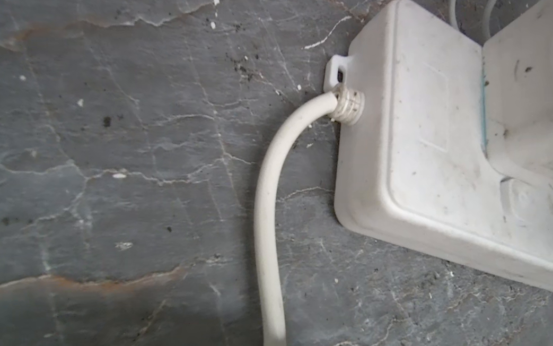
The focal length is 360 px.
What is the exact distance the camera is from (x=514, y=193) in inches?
4.97

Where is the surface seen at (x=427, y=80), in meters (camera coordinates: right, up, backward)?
(0.052, 0.029, -0.124)

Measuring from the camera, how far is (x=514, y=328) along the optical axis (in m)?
0.15

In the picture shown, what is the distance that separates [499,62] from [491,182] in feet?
0.14

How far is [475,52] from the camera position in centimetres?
14.1

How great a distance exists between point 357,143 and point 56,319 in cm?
10.0

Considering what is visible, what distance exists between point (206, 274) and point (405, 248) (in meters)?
0.08

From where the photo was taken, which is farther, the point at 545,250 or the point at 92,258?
the point at 545,250

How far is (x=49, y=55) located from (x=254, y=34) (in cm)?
6.7

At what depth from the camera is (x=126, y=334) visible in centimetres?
9.2

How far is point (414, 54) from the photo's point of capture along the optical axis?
0.411ft

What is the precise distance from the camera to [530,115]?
11.5 cm

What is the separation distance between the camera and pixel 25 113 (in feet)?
0.32

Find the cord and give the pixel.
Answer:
(268,210)

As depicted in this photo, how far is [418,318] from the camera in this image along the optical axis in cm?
13.2

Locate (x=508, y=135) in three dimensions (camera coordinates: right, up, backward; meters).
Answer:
(0.079, 0.012, -0.121)

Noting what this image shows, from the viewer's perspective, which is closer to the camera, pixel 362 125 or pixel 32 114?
pixel 32 114
